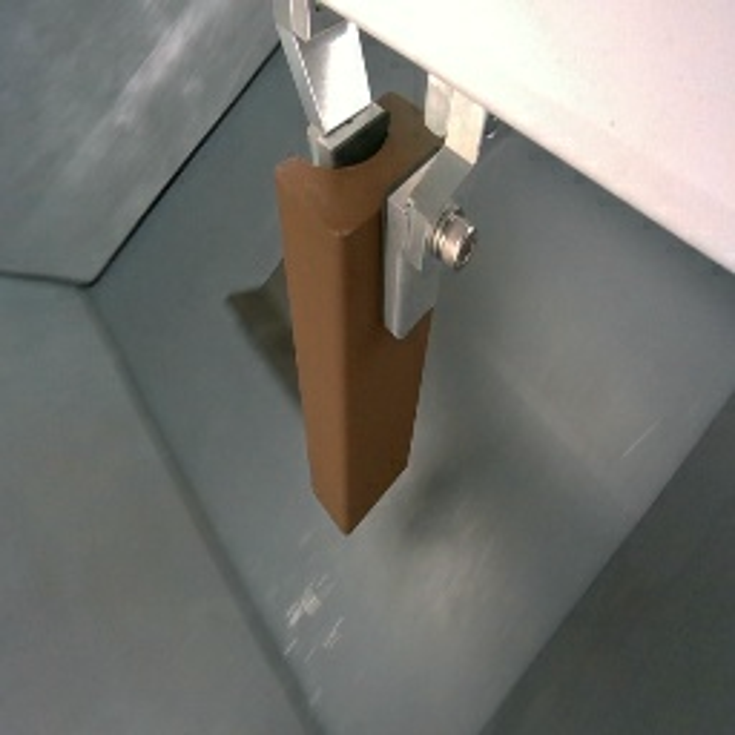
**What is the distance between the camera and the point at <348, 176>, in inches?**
4.8 inches

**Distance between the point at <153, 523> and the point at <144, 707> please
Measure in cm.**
10.9 centimeters

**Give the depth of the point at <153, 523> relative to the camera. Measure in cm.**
37.6 centimeters

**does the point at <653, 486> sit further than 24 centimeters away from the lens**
yes

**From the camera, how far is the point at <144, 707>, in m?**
0.303 meters

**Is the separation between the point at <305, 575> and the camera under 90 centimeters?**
yes

